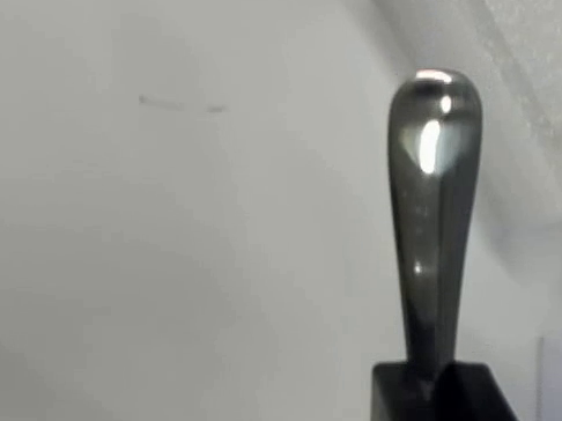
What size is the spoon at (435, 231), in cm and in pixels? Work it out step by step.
True span ≈ 6.3 cm
Opposite edges: (435, 69), (435, 378)
Apparent span = 378 - 69 = 309 px
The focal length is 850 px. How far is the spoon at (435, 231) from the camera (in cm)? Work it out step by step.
Depth = focal length * true span / apparent span = 850 * 6.3 / 309 = 17.3 cm
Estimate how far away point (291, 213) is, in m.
0.260
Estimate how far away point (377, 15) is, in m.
0.322
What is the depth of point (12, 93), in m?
0.202
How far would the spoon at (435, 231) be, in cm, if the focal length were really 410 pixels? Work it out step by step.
Depth = focal length * true span / apparent span = 410 * 6.3 / 309 = 8.4 cm
